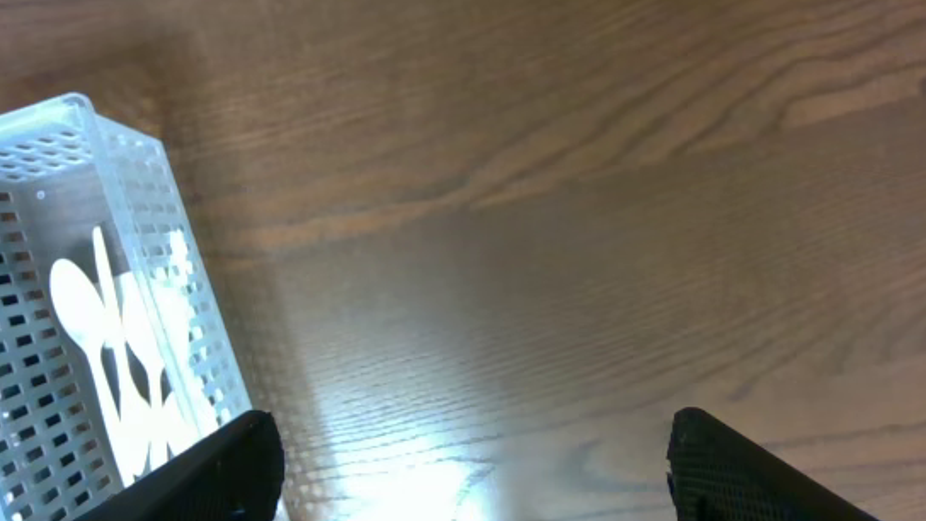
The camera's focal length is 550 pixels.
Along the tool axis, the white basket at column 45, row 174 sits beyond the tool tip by 28 cm.
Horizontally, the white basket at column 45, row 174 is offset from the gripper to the left.
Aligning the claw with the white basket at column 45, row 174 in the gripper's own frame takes 28 cm left and 3 cm down.
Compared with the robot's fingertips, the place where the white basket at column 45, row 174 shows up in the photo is higher.
